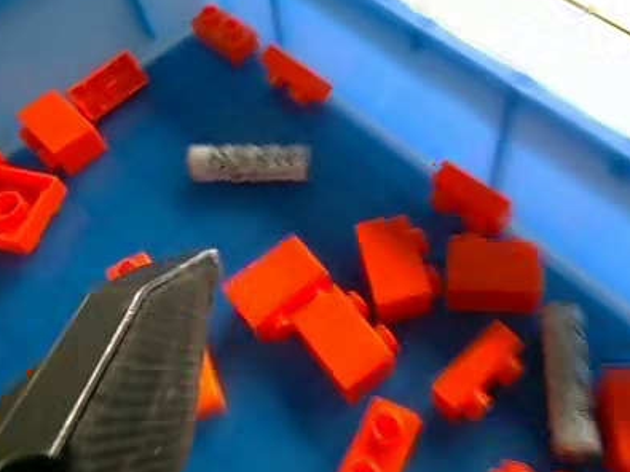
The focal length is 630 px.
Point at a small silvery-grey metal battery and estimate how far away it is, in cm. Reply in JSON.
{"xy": [241, 163], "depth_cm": 24.0}
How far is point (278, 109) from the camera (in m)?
0.266
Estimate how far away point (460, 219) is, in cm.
23.2
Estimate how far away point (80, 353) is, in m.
0.065
